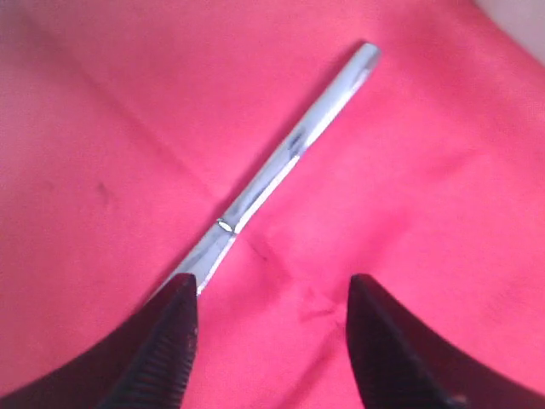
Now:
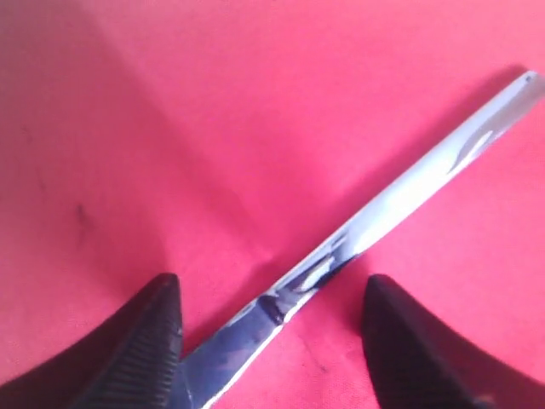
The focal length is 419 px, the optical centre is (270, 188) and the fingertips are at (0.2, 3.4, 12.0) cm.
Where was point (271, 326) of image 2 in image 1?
[229, 237]
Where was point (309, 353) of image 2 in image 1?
[254, 250]
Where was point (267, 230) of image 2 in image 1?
[218, 178]
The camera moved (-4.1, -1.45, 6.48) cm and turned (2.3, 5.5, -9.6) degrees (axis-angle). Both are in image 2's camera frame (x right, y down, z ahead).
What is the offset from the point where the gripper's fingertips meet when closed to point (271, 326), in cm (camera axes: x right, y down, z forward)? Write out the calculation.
In image 1: (229, 237)
Lens distortion: small
Without the rotation = (229, 237) rotated by (-2.3, -5.5, 9.6) degrees = (179, 244)
Parallax in x = 179 − 271 = -92 px
Pixels from centre = 179 − 270 = -91 px
Depth = (focal length × move right − pixels from centre × move ahead) ÷ parallax = (419 × (-4.1) − (-91) × 6.48) ÷ (-92) = (-1717.9 − (-589.68)) ÷ (-92) = -1128.22 ÷ (-92) = 12.3 cm
Right of the camera = (x − centre x) × depth ÷ focal length = (271 − 270) × 12.3 ÷ 419 = 0.0 cm
Down from the camera = (y − centre y) × depth ÷ focal length = (326 − 188) × 12.3 ÷ 419 = 4.1 cm
From the fingertips = (right, down, depth) − fingertips = (0.0, 4.1, 12.3) − (0.2, 3.4, 12.0) = (-0.2, 0.7, 0.3) cm
Would closing now pinch that exact spot? yes
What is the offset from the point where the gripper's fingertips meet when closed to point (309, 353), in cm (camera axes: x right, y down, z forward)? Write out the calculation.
In image 1: (254, 250)
Lens distortion: small
Without the rotation = (254, 250) rotated by (-2.3, -5.5, 9.6) degrees = (202, 261)
Parallax in x = 202 − 309 = -107 px
Pixels from centre = 202 − 270 = -68 px
Depth = (focal length × move right − pixels from centre × move ahead) ÷ parallax = (419 × (-4.1) − (-68) × 6.48) ÷ (-107) = (-1717.9 − (-440.64)) ÷ (-107) = -1277.26 ÷ (-107) = 11.9 cm
Right of the camera = (x − centre x) × depth ÷ focal length = (309 − 270) × 11.9 ÷ 419 = 1.1 cm
Down from the camera = (y − centre y) × depth ÷ focal length = (353 − 188) × 11.9 ÷ 419 = 4.7 cm
From the fingertips = (right, down, depth) − fingertips = (1.1, 4.7, 11.9) − (0.2, 3.4, 12.0) = (0.9, 1.3, -0.1) cm
Would closing now pinch that exact spot? maybe
